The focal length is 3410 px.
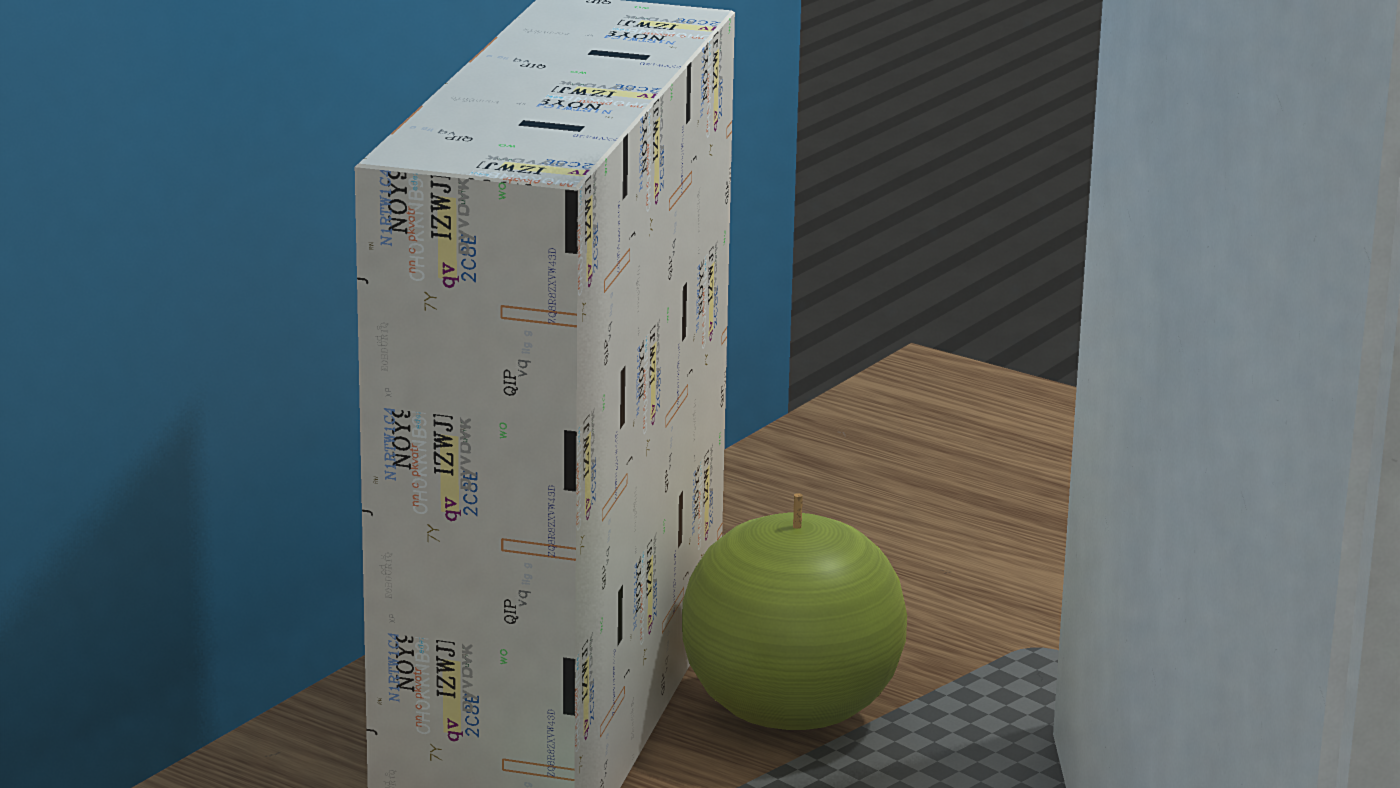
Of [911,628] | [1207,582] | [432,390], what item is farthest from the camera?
[911,628]

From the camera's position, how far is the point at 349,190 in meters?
1.09

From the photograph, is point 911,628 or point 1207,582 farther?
point 911,628

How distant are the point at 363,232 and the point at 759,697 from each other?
0.20 meters

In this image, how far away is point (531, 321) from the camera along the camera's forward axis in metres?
0.87

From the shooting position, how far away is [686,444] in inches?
39.53

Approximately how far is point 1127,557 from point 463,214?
0.623 ft

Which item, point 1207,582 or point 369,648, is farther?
point 369,648

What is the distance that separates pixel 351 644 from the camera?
3.779 feet

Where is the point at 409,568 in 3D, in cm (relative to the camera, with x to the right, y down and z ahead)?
(-7.7, 4.6, 90.8)

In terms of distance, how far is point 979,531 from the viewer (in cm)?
114.3

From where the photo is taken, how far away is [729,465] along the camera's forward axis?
118.9 centimetres

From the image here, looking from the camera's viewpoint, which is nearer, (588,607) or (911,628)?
(588,607)

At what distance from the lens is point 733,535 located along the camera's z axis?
99.8 centimetres

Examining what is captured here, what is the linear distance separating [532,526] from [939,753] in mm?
169

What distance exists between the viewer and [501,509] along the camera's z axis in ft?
2.93

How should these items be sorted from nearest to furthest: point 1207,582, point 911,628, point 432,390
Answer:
point 1207,582
point 432,390
point 911,628

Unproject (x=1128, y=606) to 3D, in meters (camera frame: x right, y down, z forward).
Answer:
(0.109, 0.054, 0.866)

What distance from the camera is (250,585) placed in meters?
1.10

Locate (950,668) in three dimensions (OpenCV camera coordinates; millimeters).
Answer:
(77, 85, 1051)

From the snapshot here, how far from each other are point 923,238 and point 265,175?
2304mm

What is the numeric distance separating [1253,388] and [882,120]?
2.98m

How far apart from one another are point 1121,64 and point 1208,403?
15.9 cm
